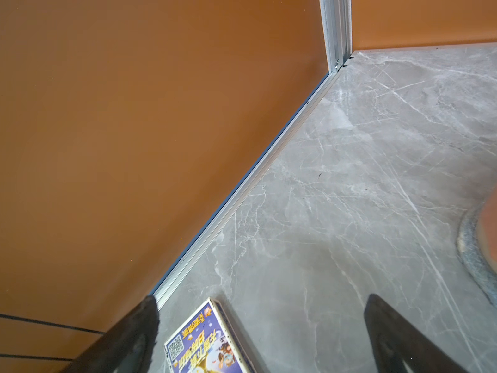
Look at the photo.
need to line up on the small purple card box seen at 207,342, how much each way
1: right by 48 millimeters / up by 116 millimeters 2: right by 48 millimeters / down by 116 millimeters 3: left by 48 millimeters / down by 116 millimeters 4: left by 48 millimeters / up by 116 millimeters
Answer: 3
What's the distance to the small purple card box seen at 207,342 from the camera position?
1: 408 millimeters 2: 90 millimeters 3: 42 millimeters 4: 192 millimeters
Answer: 4
